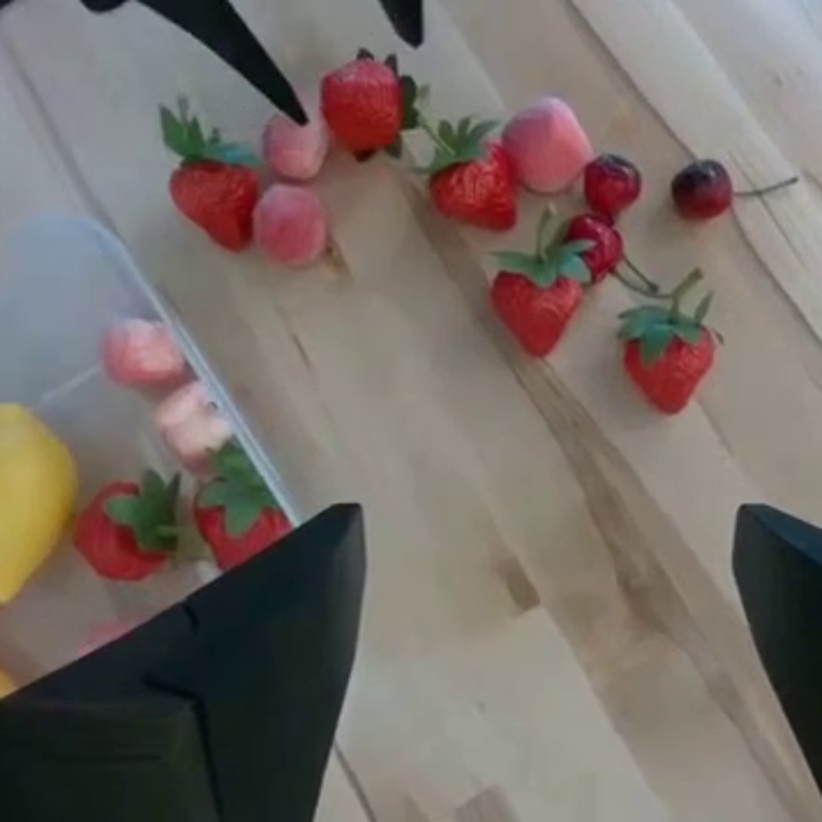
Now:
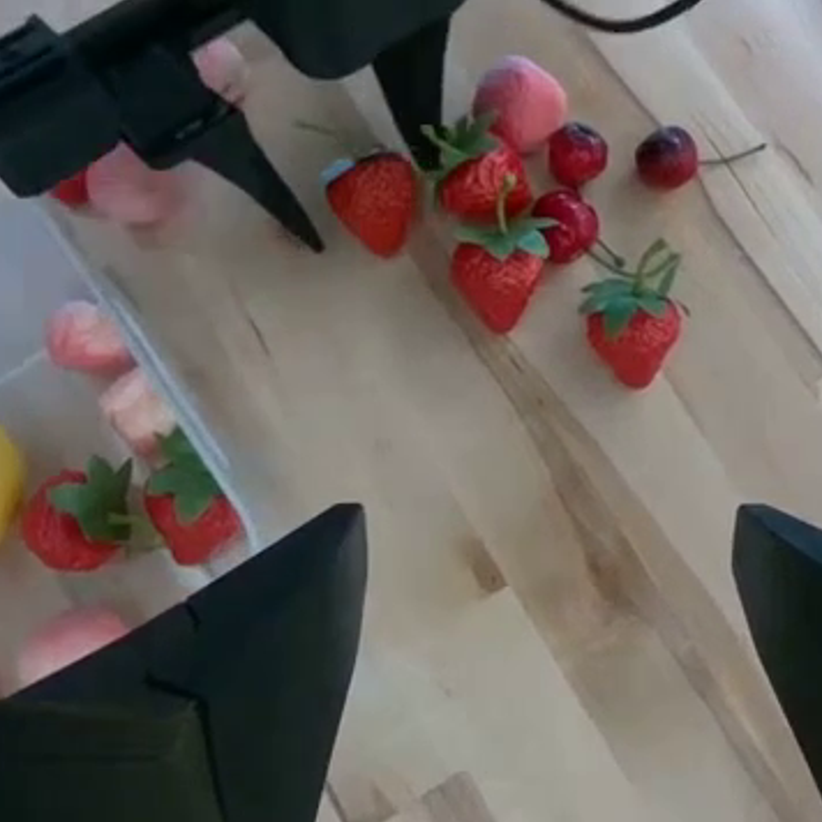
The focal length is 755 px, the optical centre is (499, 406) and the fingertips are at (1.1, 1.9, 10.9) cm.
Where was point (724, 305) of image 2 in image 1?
[757, 333]
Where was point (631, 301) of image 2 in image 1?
[667, 328]
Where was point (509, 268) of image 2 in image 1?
[549, 295]
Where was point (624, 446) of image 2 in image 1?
[656, 469]
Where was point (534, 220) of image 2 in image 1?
[570, 245]
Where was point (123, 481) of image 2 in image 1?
[172, 493]
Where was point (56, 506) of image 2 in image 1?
[111, 517]
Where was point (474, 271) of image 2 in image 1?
[515, 297]
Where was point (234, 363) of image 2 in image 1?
[279, 382]
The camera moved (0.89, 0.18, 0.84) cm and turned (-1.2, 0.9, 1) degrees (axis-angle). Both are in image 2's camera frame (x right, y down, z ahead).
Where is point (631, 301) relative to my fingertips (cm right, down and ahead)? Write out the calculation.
Same point in image 1: (667, 328)
Lens distortion: small
Without the rotation = (667, 328) rotated by (1.2, -0.9, -1) degrees = (653, 309)
Shift in x = 653 - 631 = 22 px
Pixels from centre = 653 - 499 = 154 px
Depth = (focal length * move right - pixels from centre * move ahead) / shift = (755 * 0.89 - 154 * 0.84) / 22 = (671.95 - 129.36) / 22 = 542.59 / 22 = 24.7 cm
Right of the camera = (x - centre x) * depth / focal length = (631 - 499) * 24.7 / 755 = 4.3 cm
Down from the camera = (y - centre y) * depth / focal length = (301 - 406) * 24.7 / 755 = -3.4 cm
From the fingertips = (right, down, depth) - fingertips = (4.3, -3.4, 24.7) - (1.1, 1.9, 10.9) = (3.2, -5.3, 13.8) cm
If I closed now, would that point be between the fingertips? no
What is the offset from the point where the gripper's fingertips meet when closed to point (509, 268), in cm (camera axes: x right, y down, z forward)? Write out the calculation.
Same point in image 1: (549, 295)
Lens distortion: small
Without the rotation = (549, 295) rotated by (1.2, -0.9, -1) degrees = (535, 278)
Shift in x = 535 - 509 = 26 px
Pixels from centre = 535 - 499 = 36 px
Depth = (focal length * move right - pixels from centre * move ahead) / shift = (755 * 0.89 - 36 * 0.84) / 26 = (671.95 - 30.24) / 26 = 641.71 / 26 = 24.7 cm
Right of the camera = (x - centre x) * depth / focal length = (509 - 499) * 24.7 / 755 = 0.3 cm
Down from the camera = (y - centre y) * depth / focal length = (268 - 406) * 24.7 / 755 = -4.5 cm
From the fingertips = (right, down, depth) - fingertips = (0.3, -4.5, 24.7) - (1.1, 1.9, 10.9) = (-0.8, -6.4, 13.8) cm
If I closed now, would that point be between the fingertips? no
